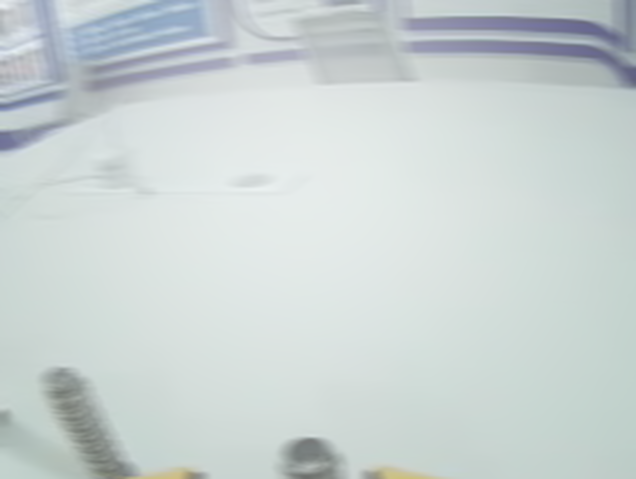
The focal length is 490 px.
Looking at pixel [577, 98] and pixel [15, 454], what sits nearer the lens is pixel [15, 454].
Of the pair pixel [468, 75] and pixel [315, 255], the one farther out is pixel [468, 75].
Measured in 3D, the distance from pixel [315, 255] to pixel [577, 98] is 0.667m.
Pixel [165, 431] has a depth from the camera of 0.194m.
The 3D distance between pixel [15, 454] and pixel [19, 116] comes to 3.506m.
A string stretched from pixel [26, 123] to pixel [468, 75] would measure 2.858m.
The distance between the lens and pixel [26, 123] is 2.912m.
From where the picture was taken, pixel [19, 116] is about 2.911m away.
